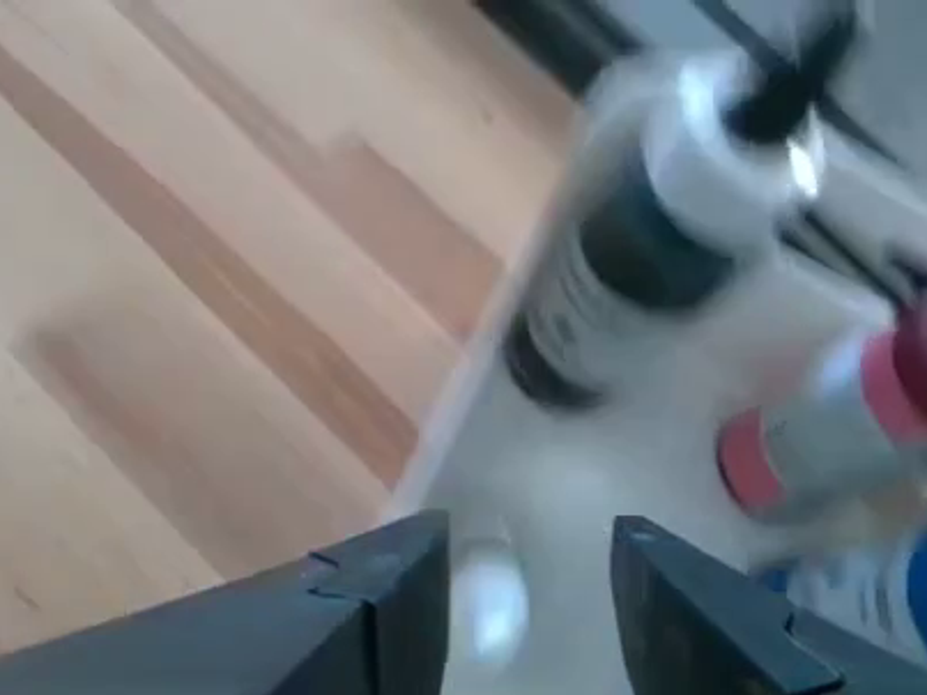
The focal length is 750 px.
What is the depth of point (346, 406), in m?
0.197
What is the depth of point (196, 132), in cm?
21.3
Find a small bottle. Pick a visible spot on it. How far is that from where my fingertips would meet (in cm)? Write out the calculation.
Where the fingertips would meet: at (541, 544), depth ≈ 10.9 cm
Small bottle: at (718, 173), depth ≈ 12.3 cm
Forward = object depth - fingertip depth = 12.3 - 10.9 = 1.4 cm
Right of the fingertips ≈ 3.1 cm
Down from the fingertips ≈ -5.9 cm
Total distance = √(forward² + right² + down²) = √(1.4² + 3.1² + (-5.9)²) = 6.8 cm
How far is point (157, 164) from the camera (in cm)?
20.7
